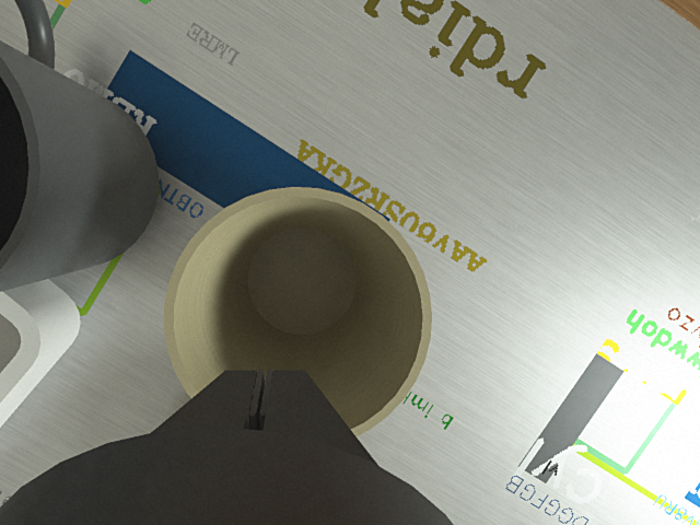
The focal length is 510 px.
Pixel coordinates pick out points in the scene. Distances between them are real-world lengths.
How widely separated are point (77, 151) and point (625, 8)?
25.4 cm

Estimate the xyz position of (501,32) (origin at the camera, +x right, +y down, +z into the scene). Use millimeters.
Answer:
(72, -111, 250)

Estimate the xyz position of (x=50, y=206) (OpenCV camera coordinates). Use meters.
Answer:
(-0.086, -0.016, 0.144)

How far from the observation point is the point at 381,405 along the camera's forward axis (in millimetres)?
168

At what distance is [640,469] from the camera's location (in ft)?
0.918

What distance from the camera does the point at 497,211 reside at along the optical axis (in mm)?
259

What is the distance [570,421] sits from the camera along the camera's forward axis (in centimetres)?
27.4

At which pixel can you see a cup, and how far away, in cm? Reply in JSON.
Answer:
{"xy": [302, 300], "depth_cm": 25.1}

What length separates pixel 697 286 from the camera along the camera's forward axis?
271mm

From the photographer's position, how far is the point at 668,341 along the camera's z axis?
0.897ft

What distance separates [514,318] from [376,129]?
11.8cm

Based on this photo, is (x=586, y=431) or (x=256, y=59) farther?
(x=586, y=431)

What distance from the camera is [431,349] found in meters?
0.263

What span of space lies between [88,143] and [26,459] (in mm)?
181

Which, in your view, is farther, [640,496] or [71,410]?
[640,496]

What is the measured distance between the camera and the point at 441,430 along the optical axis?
26.8 centimetres

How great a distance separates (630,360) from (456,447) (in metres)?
0.101
